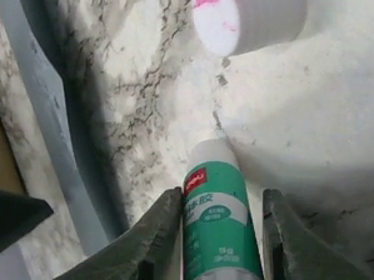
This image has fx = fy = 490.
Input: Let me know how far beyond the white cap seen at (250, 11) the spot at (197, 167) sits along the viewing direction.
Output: Around 1.7 inches, I think.
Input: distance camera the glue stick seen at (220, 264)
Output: It's 4.3 inches away.
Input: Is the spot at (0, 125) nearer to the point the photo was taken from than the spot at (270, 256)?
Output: No.
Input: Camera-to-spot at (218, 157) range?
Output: It's roughly 6.0 inches from the lens.
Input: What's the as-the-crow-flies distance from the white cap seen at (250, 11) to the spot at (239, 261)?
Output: The distance is about 2.2 inches.
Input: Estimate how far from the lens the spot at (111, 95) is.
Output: The spot at (111, 95) sits about 9.8 inches away.
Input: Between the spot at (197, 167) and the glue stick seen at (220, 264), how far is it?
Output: They're about 1.9 inches apart.
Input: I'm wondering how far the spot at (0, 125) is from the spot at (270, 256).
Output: Somewhere around 20.0 inches.
